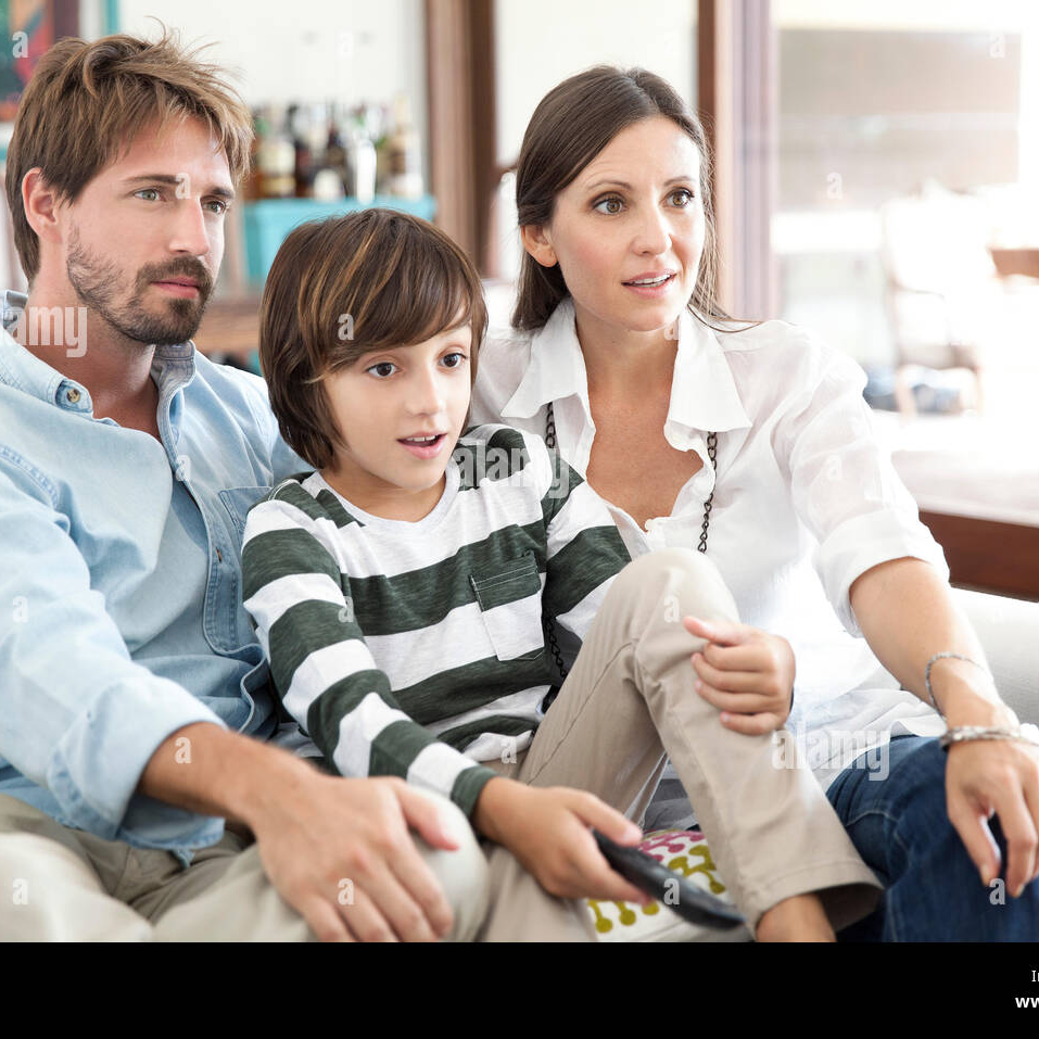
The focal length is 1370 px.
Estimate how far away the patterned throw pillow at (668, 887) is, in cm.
116.7
